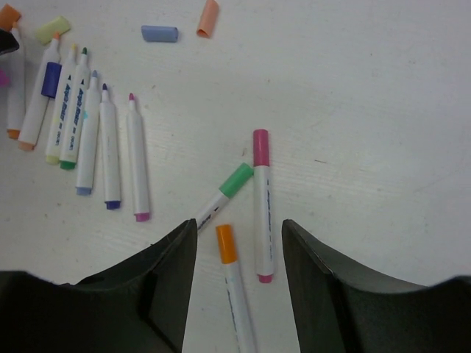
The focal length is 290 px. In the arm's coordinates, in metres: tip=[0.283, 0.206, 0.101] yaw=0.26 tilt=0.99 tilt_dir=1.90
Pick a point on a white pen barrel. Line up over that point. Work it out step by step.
White pen barrel: pixel (262, 217)
Spot straight below the gripper: (250, 215)
Offset right in the picture ≈ 0.010 m
Offset up in the picture ≈ -0.002 m
Picture right, in the arm's axes = (cos(yaw), sin(yaw)) = (cos(0.26), sin(0.26)) = (0.966, 0.257)
Picture up, in the arm's axes = (-sin(yaw), cos(yaw)) = (-0.257, 0.966)
Move = offset right × picture right + offset up × picture up = 0.010 × (0.966, 0.257) + (-0.002) × (-0.257, 0.966) = (0.010, 0.001) m
Goal = tip + move = (0.283, 0.206) + (0.010, 0.001) = (0.293, 0.207) m
Length of the move = √(0.010² + 0.001²) = 0.010 m
Already lined up (within 0.02 m)? 0.010 < 0.02, so yes
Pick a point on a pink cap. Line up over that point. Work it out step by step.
Pink cap: pixel (260, 135)
Spot straight below the gripper: (250, 215)
Offset right in the picture ≈ 0.009 m
Offset up in the picture ≈ 0.065 m
Picture right, in the arm's axes = (cos(yaw), sin(yaw)) = (cos(0.26), sin(0.26)) = (0.966, 0.257)
Picture up, in the arm's axes = (-sin(yaw), cos(yaw)) = (-0.257, 0.966)
Move = offset right × picture right + offset up × picture up = 0.009 × (0.966, 0.257) + 0.065 × (-0.257, 0.966) = (-0.008, 0.065) m
Goal = tip + move = (0.283, 0.206) + (-0.008, 0.065) = (0.275, 0.271) m
Length of the move = √((-0.008)² + 0.065²) = 0.065 m
Already lined up (within 0.02 m)? 0.065 ≥ 0.02, so no
